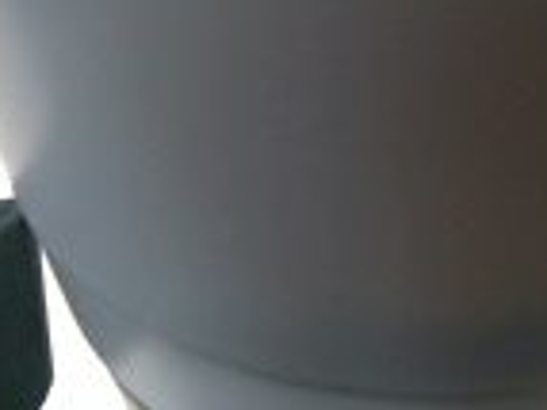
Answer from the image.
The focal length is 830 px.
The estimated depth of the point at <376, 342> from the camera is 7 cm.
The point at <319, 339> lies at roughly 7 cm from the camera.
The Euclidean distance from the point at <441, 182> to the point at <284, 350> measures 2 cm.
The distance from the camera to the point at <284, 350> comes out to 7 cm.
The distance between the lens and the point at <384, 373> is 7 cm.
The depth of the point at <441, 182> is 5 cm.
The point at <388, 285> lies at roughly 6 cm from the camera.
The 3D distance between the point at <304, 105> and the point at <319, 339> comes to 2 cm.
